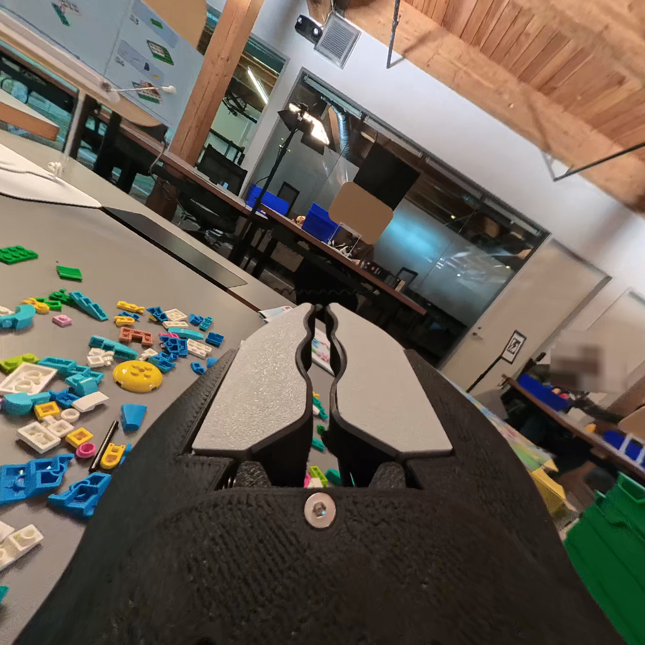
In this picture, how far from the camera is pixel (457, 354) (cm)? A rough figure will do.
Around 394 cm.
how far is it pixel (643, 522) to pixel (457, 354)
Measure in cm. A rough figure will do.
approx 410 cm
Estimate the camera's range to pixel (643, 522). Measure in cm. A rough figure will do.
About 22 cm from the camera.
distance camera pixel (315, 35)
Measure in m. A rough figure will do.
Roughly 3.14 m.
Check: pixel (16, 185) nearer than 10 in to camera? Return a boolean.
false
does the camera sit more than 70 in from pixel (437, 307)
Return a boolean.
true
